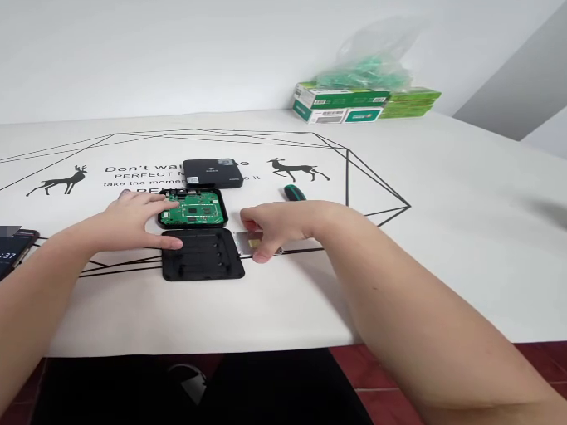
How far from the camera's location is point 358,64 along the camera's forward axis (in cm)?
81.2

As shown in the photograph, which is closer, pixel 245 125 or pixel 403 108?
pixel 245 125

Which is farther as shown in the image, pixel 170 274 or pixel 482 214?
pixel 482 214

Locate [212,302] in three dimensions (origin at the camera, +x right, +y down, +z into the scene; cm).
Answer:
(-7.9, 14.0, 31.3)

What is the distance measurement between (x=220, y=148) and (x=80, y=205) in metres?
0.363

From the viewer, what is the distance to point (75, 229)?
0.239m

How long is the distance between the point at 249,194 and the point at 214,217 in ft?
0.351

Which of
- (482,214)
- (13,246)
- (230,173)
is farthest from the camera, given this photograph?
(482,214)

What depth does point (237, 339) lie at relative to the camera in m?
0.299

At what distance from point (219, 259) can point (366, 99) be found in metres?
0.702

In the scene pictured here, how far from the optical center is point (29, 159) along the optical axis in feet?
1.399

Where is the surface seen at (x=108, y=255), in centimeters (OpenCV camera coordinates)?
(-23.3, 8.5, 31.7)

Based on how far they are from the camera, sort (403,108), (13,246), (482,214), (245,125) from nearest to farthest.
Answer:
(13,246), (482,214), (245,125), (403,108)

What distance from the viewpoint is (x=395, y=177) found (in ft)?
2.058

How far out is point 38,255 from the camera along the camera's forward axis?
20.5 centimetres

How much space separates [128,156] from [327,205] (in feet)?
1.451

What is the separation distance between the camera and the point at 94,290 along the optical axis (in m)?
0.268

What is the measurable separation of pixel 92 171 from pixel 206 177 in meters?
0.248

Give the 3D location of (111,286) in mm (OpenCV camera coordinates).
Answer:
(-198, 125, 280)

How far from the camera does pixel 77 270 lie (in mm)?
236

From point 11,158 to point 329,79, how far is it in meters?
0.843

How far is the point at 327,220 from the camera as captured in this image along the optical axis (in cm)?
31.0

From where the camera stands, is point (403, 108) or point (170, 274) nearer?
point (170, 274)
